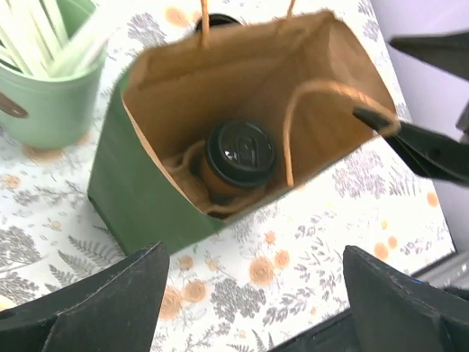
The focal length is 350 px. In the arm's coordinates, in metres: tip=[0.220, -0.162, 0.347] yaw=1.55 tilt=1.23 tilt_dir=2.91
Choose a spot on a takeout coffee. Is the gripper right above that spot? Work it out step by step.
Takeout coffee: at (239, 157)
Spot straight below the gripper: (113, 292)
Error right in the image ≈ 0.096 m
Error up in the image ≈ 0.147 m
Image right, in the arm's axes = (cos(yaw), sin(yaw)) = (cos(1.55), sin(1.55)) = (0.021, 1.000)
Image up, in the arm's axes = (-sin(yaw), cos(yaw)) = (-1.000, 0.021)
Move = error right × image right + error up × image up = 0.096 × (0.021, 1.000) + 0.147 × (-1.000, 0.021) = (-0.145, 0.099) m
Goal = tip + move = (0.220, -0.162) + (-0.145, 0.099) = (0.075, -0.063) m
Distance to move = √((-0.145)² + 0.099²) = 0.176 m
Lined up (within 0.02 m)? 0.176 ≥ 0.02, so no
